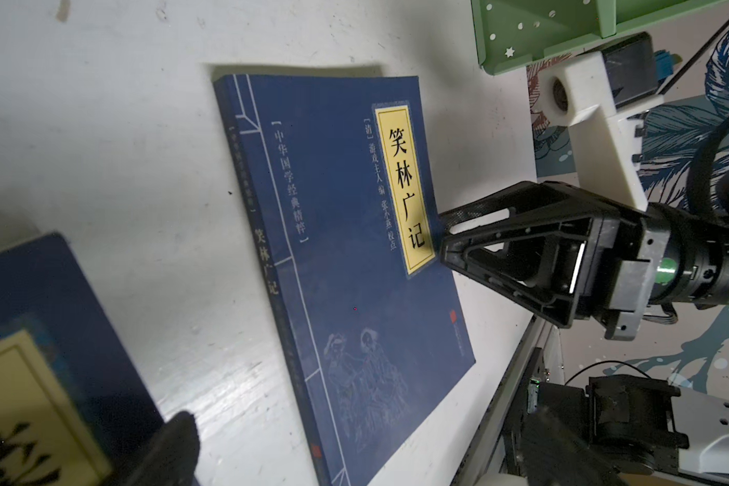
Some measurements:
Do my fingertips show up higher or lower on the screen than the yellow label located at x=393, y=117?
lower
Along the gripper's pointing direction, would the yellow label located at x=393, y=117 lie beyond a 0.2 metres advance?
no
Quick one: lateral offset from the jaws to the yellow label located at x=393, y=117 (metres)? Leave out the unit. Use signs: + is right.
+0.023
